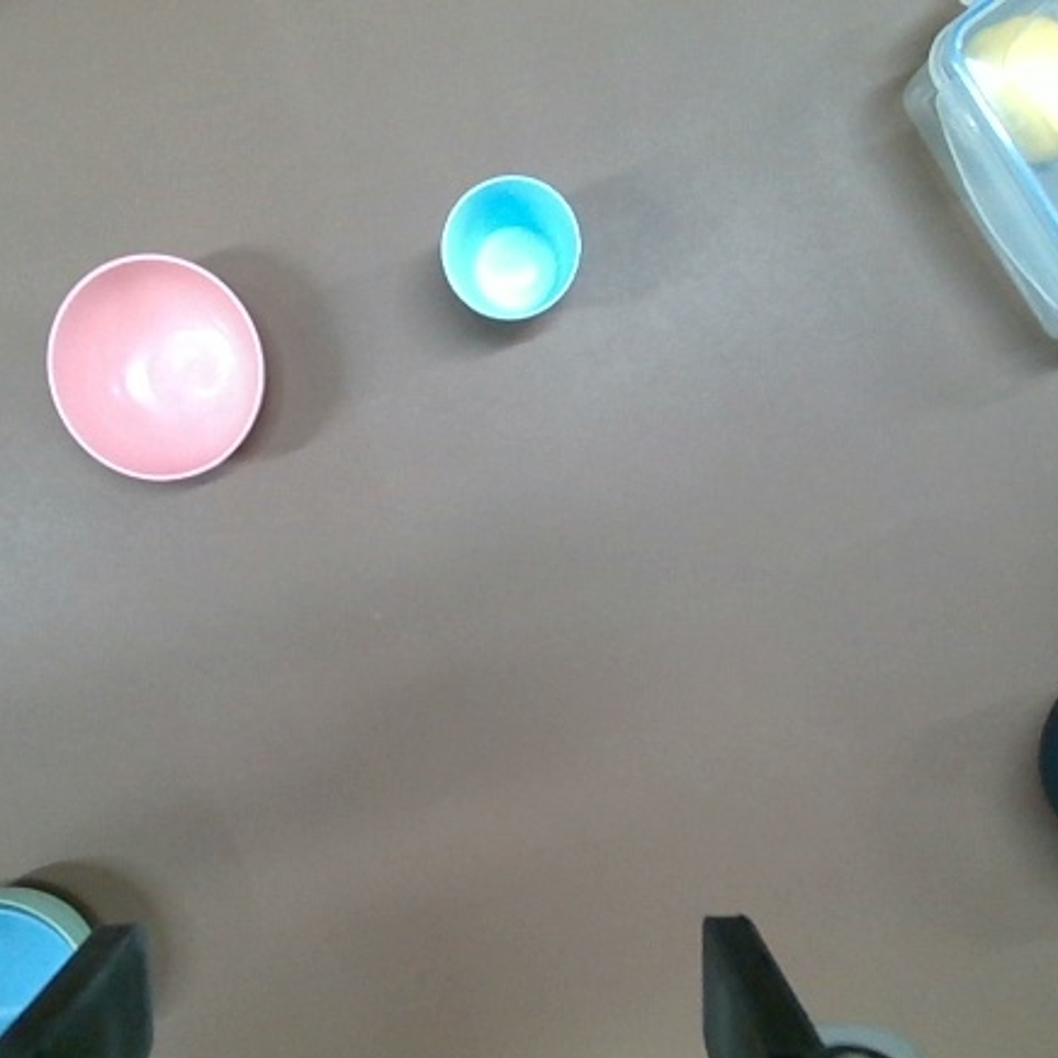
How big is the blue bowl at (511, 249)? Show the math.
Physical size ≈ 8.6 cm
Edge pixels: (510, 176), (510, 319)
Size in pixels = 319 - 176 = 143 px
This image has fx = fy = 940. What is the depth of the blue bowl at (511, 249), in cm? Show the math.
Distance from the camera = focal length × physical size / size in pixels = 940 × 8.6 / 143 = 56.5 cm
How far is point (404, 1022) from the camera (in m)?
0.70
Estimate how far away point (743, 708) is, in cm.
63.8
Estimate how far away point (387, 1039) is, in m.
0.70
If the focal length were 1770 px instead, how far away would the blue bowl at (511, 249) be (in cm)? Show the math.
Distance from the camera = focal length × physical size / size in pixels = 1770 × 8.6 / 143 = 106.4 cm
